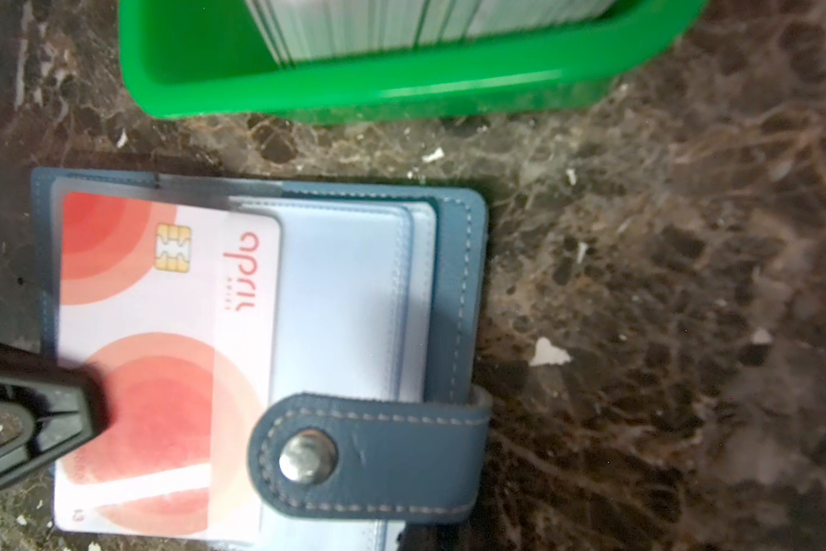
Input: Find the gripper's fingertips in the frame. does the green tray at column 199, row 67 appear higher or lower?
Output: Higher
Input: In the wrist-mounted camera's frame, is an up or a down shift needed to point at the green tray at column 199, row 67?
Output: Up
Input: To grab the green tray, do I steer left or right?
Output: Left
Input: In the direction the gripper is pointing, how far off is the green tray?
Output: Approx. 1.0 inches
